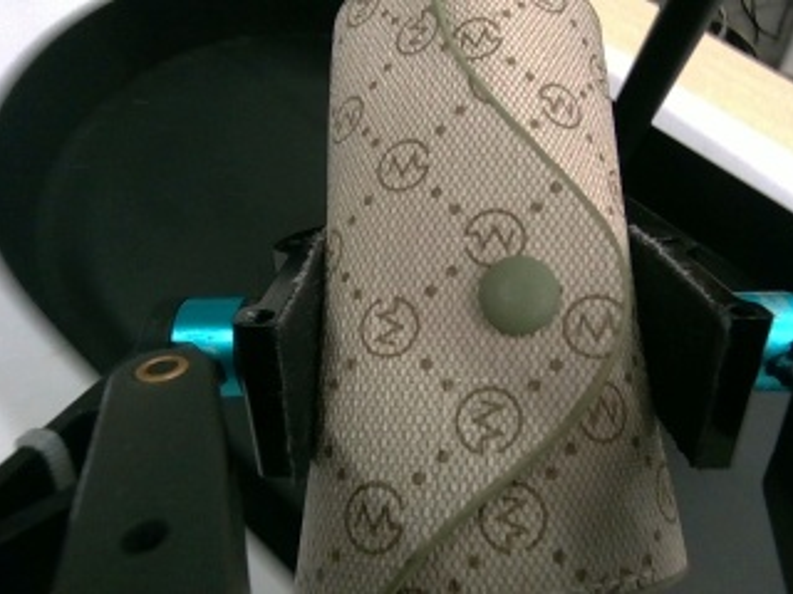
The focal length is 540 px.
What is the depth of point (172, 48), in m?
0.18
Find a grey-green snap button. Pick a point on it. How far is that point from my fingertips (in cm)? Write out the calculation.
Where the fingertips would meet: at (477, 327), depth ≈ 11.2 cm
Grey-green snap button: at (519, 283), depth ≈ 8.2 cm
Forward = object depth − fingertip depth = 8.2 − 11.2 = -3.0 cm
Right of the fingertips ≈ 0.4 cm
Down from the fingertips ≈ -0.9 cm
Distance = √(forward² + right² + down²) = √((-3.0)² + 0.4² + (-0.9)²) = 3.2 cm
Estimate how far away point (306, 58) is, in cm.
19.3
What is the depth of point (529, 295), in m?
0.08
